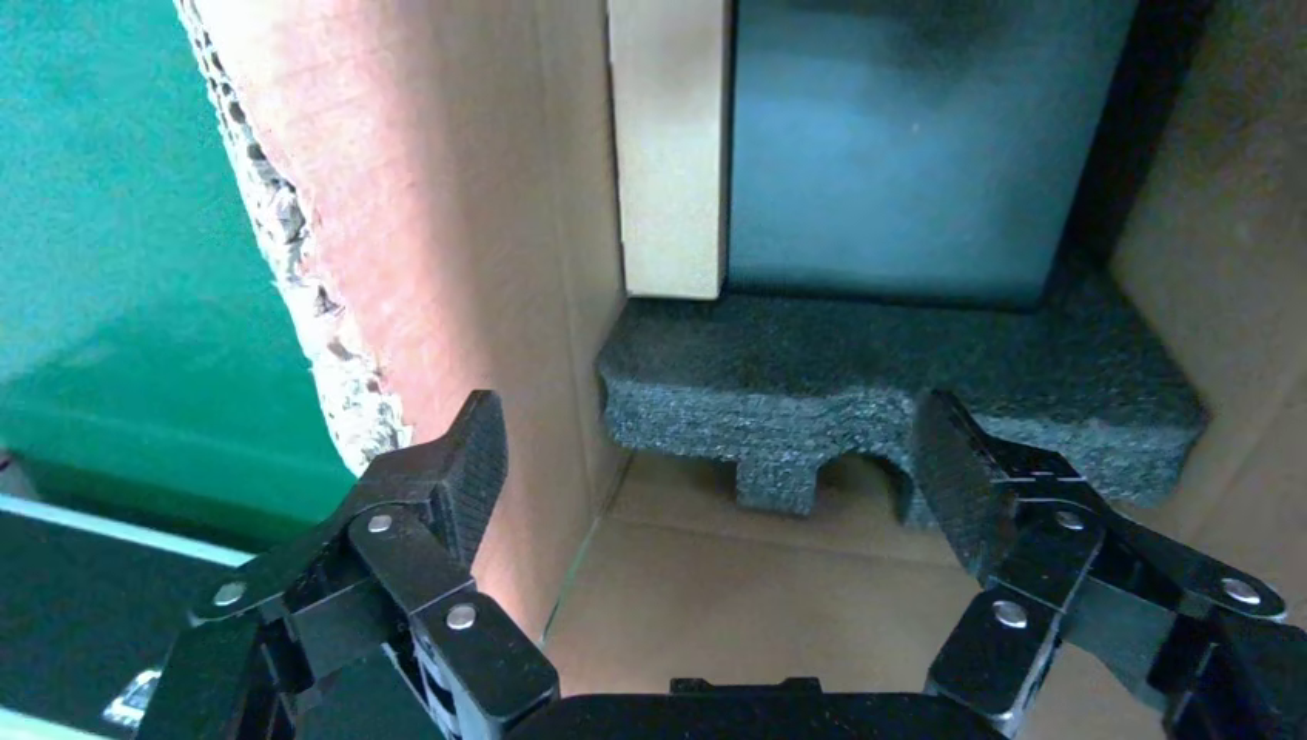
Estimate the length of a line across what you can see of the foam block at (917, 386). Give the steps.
Physical size ≈ 25.6 cm
Edge pixels: (603, 393), (1187, 380)
Size in pixels = sqrt((1187 - 603)^2 + (393 - 380)^2) = 584 px
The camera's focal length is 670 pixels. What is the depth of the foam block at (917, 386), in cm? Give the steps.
Distance = focal length * physical size / size in pixels = 670 * 25.6 / 584 = 29.4 cm
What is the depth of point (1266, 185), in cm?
24.8
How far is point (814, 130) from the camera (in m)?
0.327
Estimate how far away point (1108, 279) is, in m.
0.348
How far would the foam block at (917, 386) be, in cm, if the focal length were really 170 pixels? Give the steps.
Distance = focal length * physical size / size in pixels = 170 * 25.6 / 584 = 7.5 cm
